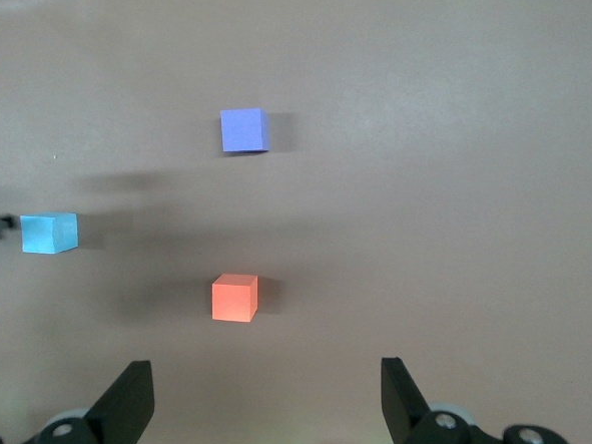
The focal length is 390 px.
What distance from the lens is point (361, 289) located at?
0.650 meters

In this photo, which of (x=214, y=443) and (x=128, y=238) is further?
(x=214, y=443)

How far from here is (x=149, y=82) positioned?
63.5 centimetres

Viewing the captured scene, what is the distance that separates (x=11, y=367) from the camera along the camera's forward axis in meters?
0.753

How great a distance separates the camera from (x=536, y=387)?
642 millimetres

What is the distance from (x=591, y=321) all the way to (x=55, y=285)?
92.6 centimetres

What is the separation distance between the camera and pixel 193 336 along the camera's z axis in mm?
698

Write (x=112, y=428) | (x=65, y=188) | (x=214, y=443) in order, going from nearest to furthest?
(x=112, y=428), (x=65, y=188), (x=214, y=443)

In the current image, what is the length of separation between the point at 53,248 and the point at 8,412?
0.413 metres

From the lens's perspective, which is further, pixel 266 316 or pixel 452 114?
pixel 266 316

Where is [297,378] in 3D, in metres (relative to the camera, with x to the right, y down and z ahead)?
(0.002, 0.279, 0.688)

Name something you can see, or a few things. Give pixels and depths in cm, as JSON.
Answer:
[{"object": "orange block", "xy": [235, 297], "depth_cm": 61.4}]

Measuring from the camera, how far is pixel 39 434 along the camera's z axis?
0.103m

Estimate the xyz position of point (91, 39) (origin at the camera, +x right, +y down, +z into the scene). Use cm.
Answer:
(-33.8, -30.2, 63.4)

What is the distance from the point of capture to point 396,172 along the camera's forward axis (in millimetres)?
614

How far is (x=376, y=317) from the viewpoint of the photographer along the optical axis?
0.654 m

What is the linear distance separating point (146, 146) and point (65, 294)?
32.3 cm

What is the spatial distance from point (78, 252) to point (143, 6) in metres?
0.436
